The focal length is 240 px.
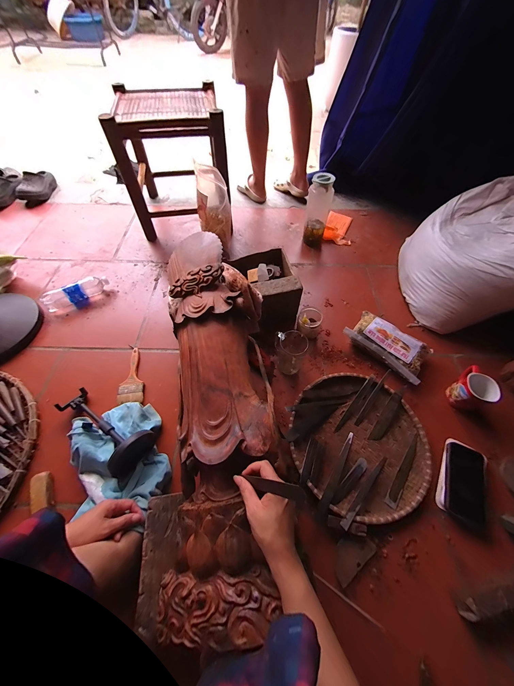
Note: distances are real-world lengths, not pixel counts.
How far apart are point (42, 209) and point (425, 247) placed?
65.72 inches

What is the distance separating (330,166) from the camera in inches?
46.23

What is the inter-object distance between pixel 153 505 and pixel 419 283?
3.132ft

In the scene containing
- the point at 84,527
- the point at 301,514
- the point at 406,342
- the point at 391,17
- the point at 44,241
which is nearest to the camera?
the point at 84,527

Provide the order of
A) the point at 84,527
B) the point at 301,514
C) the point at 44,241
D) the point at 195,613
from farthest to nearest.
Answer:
the point at 44,241 → the point at 301,514 → the point at 84,527 → the point at 195,613

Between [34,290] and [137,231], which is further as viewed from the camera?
[137,231]

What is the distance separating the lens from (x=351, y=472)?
1.877 ft

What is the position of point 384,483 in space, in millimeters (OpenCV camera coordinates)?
(301, 330, 565)

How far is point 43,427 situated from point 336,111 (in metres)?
1.615

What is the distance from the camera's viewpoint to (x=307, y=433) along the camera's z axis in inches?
24.28

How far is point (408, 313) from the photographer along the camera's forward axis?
32.41 inches

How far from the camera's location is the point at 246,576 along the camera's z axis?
335mm

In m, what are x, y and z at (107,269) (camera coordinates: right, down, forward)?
(-0.581, -0.284, 0.934)

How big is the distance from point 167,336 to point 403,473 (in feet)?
2.463

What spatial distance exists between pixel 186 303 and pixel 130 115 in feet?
2.361

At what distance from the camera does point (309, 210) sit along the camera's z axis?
0.916 meters

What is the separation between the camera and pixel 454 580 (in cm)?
47.1

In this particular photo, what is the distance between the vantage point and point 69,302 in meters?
0.838

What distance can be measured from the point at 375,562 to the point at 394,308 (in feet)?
2.297

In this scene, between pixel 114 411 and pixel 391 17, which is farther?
pixel 391 17

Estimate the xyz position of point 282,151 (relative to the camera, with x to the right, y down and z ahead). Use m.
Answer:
(0.188, -1.421, 1.777)

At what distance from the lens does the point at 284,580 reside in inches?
11.65

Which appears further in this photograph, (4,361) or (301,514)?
(4,361)
